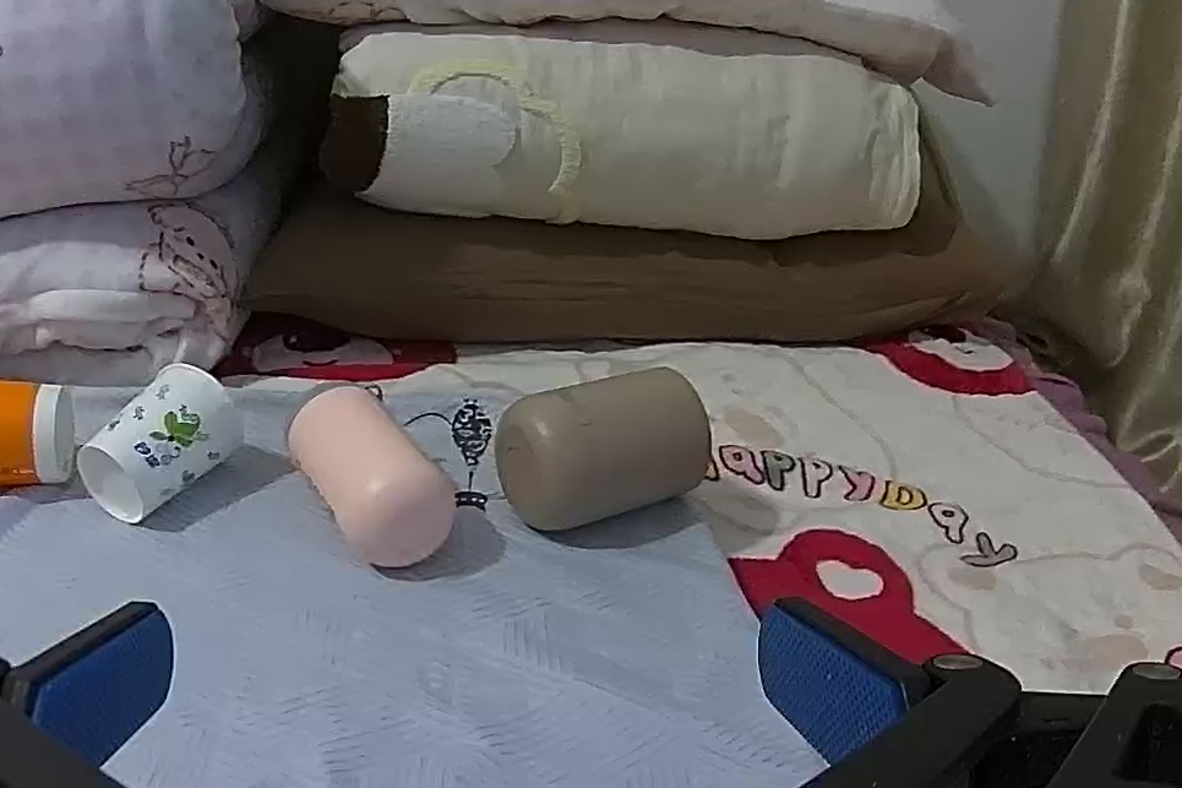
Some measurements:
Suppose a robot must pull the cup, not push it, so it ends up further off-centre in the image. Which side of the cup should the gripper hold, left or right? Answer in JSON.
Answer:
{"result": "left"}
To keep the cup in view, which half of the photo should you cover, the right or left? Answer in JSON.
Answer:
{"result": "right"}
